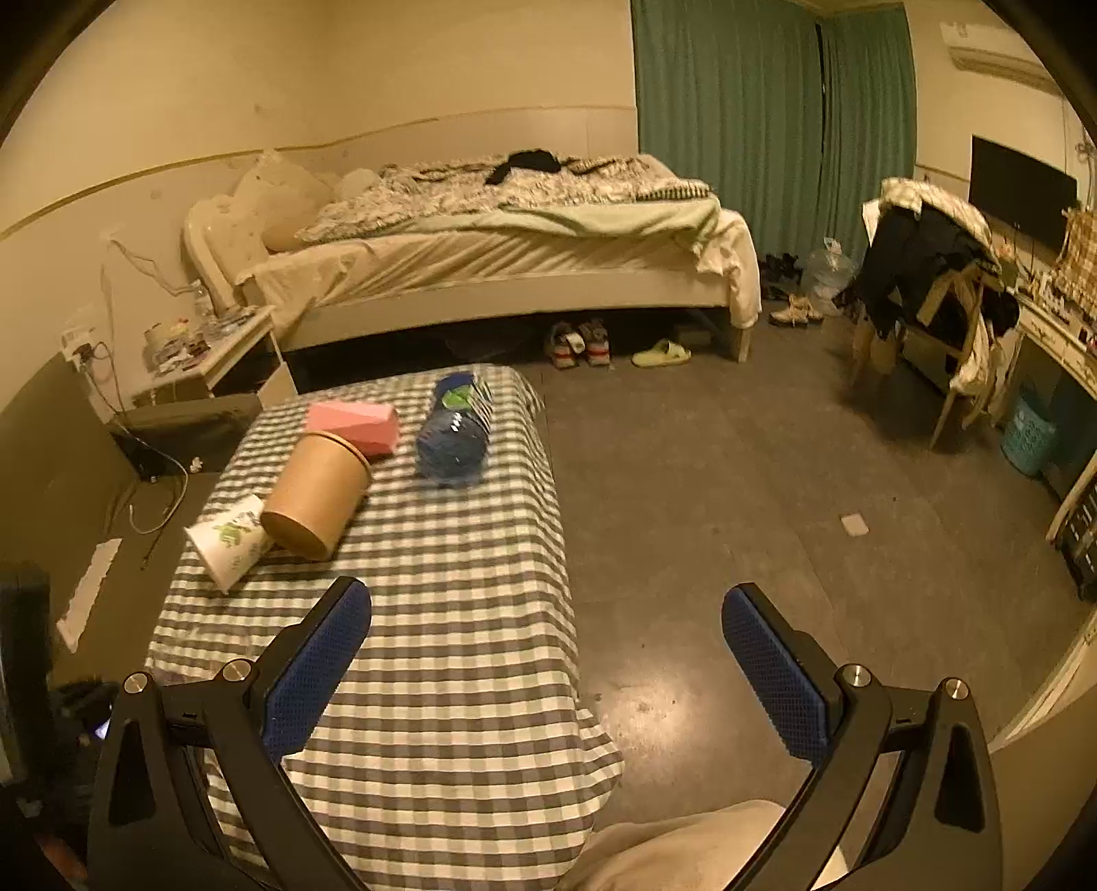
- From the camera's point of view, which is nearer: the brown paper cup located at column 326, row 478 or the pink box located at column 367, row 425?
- The nearer one is the brown paper cup.
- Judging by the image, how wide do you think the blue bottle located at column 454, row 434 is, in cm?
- 6.1 centimeters, roughly.
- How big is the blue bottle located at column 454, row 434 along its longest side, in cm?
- Around 11.6 centimeters, longest side.
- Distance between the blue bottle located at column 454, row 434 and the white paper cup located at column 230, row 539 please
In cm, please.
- About 23.1 centimeters, straight-line.
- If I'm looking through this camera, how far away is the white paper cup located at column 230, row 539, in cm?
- Around 28.6 centimeters.
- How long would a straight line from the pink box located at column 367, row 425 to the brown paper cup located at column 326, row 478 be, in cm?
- That's roughly 10.4 centimeters.
